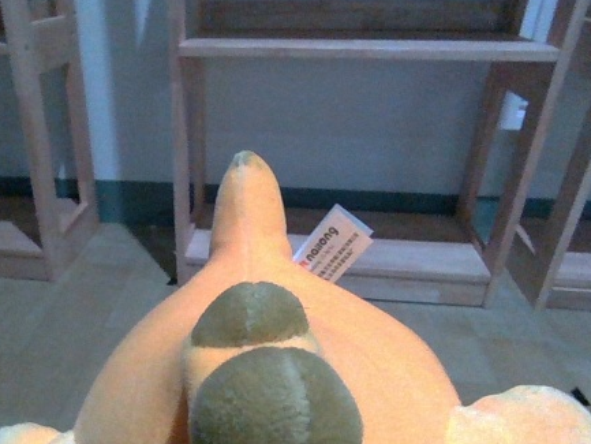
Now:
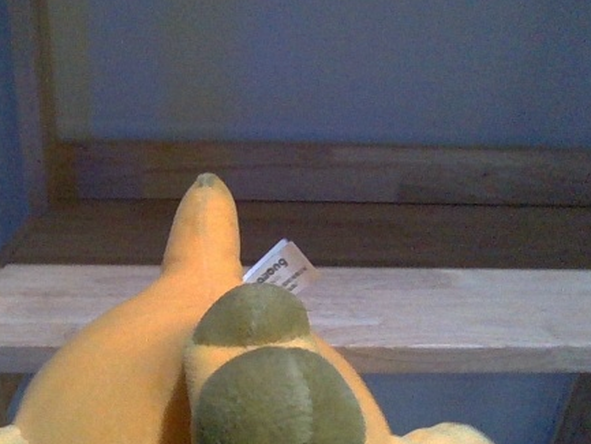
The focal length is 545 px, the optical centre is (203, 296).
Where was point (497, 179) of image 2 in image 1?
out of view
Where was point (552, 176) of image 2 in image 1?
out of view
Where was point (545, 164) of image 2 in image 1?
out of view
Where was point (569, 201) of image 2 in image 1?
out of view
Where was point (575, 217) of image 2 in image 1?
out of view
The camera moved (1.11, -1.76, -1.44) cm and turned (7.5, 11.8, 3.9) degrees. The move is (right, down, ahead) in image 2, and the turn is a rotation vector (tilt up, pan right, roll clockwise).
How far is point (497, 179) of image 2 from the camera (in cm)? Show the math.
Match in image 1: out of view, so can't triangulate
Depth by eye ≈ 54.4 cm
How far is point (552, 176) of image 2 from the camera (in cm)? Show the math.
Match in image 1: out of view, so can't triangulate
Depth by eye ≈ 55.1 cm
